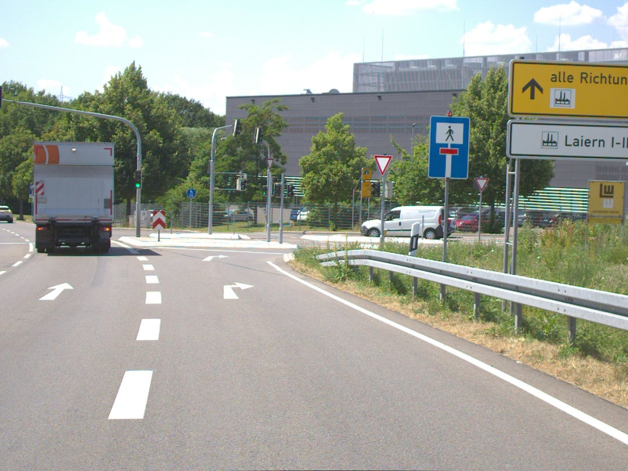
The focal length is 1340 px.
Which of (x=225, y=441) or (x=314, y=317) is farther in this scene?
(x=314, y=317)

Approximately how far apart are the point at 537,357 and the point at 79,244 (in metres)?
33.4

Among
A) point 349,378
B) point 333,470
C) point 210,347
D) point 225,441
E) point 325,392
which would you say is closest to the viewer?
point 333,470

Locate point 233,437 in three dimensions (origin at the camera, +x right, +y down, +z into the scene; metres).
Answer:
(-0.54, 1.35, 9.09)

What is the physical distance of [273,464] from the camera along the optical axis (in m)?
8.10

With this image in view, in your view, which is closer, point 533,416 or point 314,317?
point 533,416

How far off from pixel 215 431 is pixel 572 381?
13.3 feet

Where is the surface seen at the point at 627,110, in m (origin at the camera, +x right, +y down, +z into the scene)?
(4.17, -1.66, 17.88)

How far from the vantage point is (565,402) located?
10.7 meters

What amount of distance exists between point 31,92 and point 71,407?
168ft

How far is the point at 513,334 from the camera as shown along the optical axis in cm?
1564

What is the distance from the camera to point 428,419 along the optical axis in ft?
32.2

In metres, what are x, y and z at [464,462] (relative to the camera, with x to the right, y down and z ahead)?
(0.91, 1.37, 8.17)

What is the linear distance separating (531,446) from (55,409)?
3.81 m

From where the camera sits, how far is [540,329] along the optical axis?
15.6 meters

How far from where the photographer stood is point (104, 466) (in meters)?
8.04

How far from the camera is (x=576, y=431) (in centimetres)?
939

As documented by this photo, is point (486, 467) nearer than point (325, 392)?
Yes

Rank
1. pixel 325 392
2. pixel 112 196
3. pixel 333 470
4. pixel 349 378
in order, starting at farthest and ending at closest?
pixel 112 196 > pixel 349 378 > pixel 325 392 > pixel 333 470

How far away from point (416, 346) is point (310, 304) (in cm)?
644

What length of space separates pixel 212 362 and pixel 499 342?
11.7 feet

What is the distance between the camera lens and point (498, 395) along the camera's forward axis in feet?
36.6

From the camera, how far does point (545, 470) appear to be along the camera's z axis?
793 centimetres
